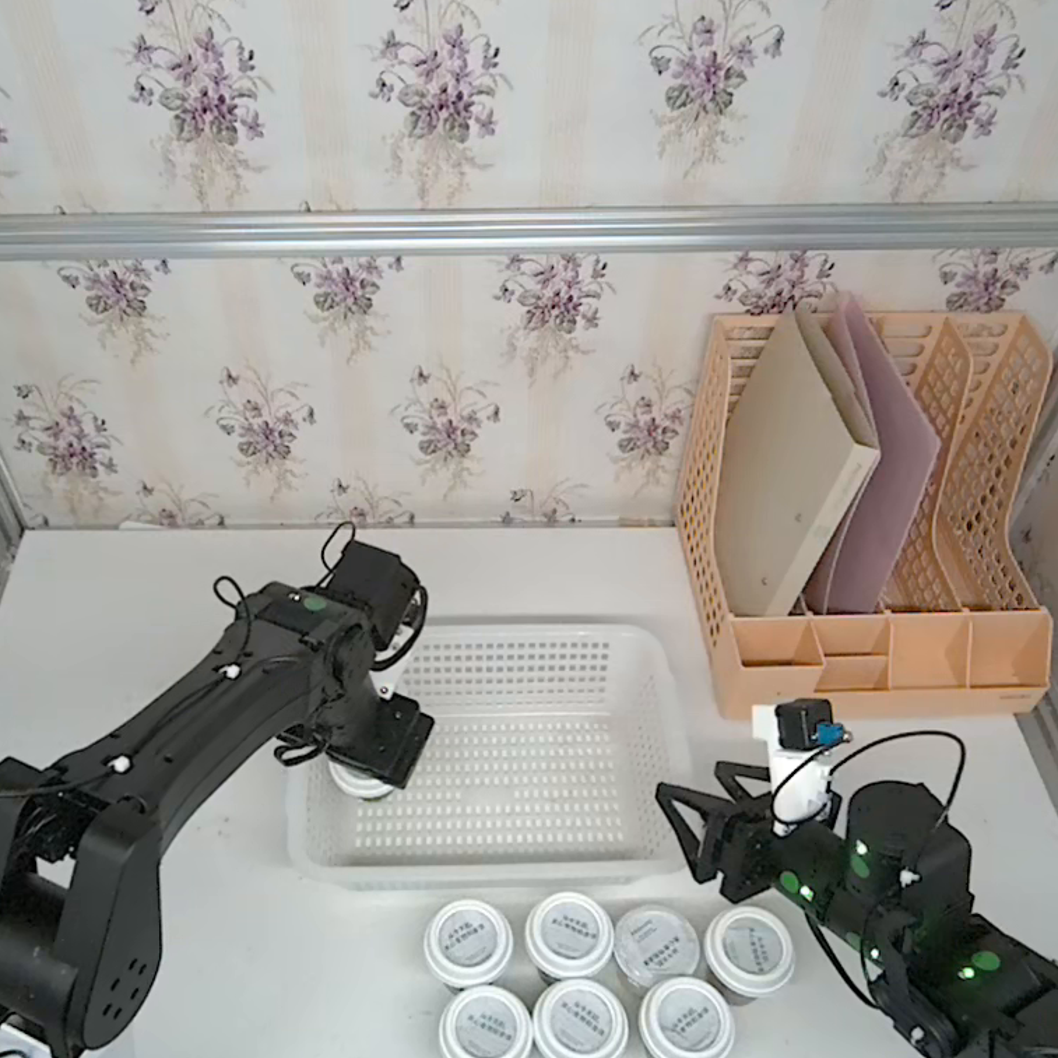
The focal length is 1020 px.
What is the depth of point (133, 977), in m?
0.508
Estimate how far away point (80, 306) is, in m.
1.055
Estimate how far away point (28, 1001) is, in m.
0.492
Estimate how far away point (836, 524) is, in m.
0.934
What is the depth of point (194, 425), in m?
1.172
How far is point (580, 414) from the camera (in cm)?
116.6
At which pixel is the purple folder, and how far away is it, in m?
(853, 577), 1.065 m
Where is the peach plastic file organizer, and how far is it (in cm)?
(849, 485), 90.1 cm
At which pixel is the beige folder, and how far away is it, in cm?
(791, 432), 101.3 cm
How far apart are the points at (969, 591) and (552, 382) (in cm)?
53.4
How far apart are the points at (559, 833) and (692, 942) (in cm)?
17.1
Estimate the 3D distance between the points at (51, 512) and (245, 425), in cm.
28.0
